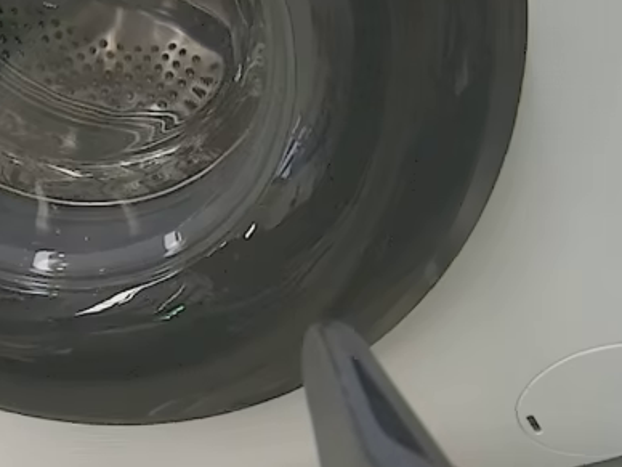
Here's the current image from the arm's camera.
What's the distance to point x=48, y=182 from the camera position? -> About 17.9 in
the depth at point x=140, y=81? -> About 16.9 in
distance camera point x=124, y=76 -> About 16.8 in
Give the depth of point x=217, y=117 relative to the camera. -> About 17.3 in
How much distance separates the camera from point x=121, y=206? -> About 18.2 in
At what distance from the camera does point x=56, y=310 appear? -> About 17.5 in
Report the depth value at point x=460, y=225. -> About 15.2 in
